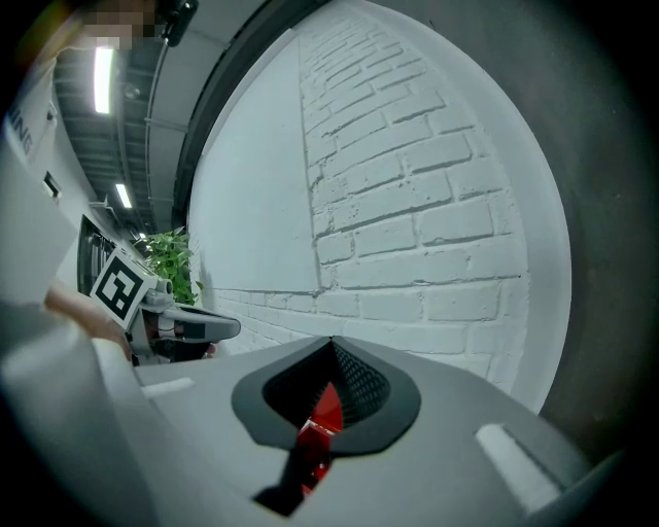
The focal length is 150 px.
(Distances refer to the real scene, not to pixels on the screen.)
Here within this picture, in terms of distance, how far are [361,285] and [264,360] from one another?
9.76 inches

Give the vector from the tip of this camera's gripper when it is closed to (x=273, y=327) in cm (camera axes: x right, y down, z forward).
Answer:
(-19.4, 17.8, 39.1)

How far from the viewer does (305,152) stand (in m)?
0.372

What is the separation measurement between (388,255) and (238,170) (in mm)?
837

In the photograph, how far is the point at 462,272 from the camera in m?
0.194

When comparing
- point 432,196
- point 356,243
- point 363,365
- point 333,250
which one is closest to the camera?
point 363,365

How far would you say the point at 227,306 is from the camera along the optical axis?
0.805 metres

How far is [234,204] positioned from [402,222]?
0.766 metres

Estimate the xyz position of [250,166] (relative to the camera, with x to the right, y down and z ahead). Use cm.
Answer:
(-35.1, -41.5, 57.3)

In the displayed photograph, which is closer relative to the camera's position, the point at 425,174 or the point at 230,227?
the point at 425,174

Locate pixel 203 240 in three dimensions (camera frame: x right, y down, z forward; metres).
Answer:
(-1.169, -0.192, 1.183)

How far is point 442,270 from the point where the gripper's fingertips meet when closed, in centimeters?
21.2

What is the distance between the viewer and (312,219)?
364mm

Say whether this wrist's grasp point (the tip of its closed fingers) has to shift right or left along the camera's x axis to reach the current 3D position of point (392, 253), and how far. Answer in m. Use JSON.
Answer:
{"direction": "right", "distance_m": 0.114}

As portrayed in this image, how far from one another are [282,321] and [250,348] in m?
0.378

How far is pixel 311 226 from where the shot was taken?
364 millimetres

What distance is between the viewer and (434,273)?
0.221 metres

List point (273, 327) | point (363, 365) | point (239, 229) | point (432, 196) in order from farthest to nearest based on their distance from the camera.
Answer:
point (239, 229) > point (273, 327) > point (432, 196) > point (363, 365)

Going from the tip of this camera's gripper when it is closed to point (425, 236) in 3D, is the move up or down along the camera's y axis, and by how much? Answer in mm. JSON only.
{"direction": "up", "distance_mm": 93}

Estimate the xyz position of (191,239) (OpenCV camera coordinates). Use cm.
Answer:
(-209.4, -32.9, 185.0)

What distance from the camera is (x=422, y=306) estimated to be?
0.232 meters

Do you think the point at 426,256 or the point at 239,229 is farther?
the point at 239,229

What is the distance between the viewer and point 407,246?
0.245m

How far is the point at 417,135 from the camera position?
213mm

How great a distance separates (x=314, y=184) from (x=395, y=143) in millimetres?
204

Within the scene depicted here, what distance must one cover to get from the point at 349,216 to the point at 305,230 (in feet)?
0.405

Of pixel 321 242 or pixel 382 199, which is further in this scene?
pixel 321 242
